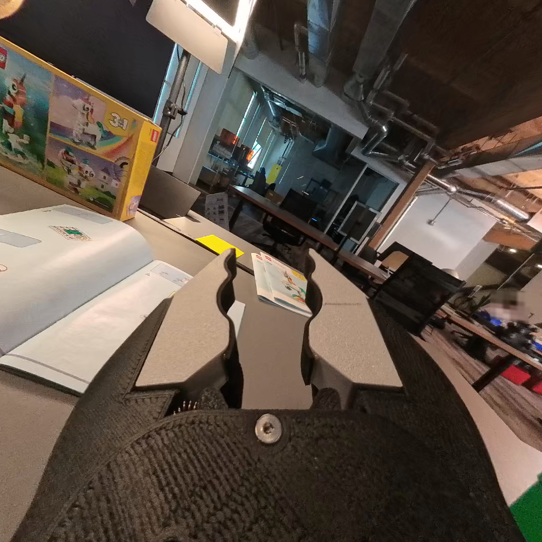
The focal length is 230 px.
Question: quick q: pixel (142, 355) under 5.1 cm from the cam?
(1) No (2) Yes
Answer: 1

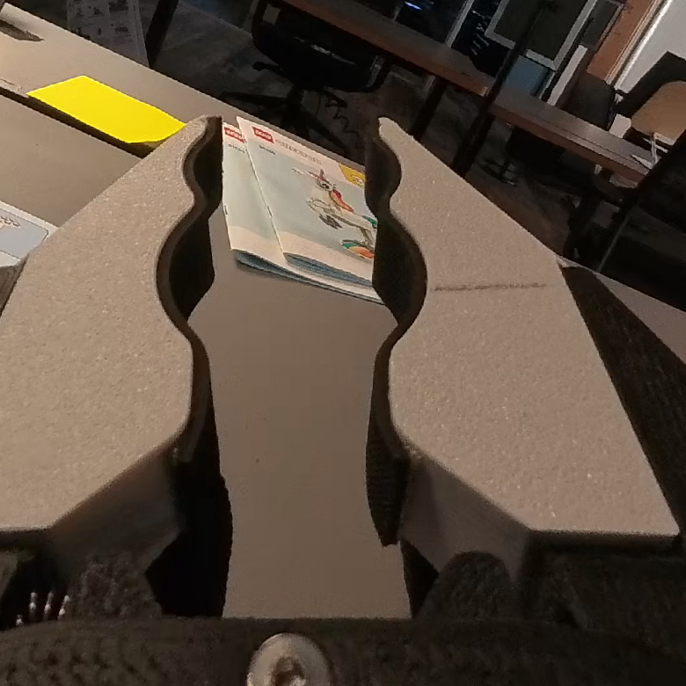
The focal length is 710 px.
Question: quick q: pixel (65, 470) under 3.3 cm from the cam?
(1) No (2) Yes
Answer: 1

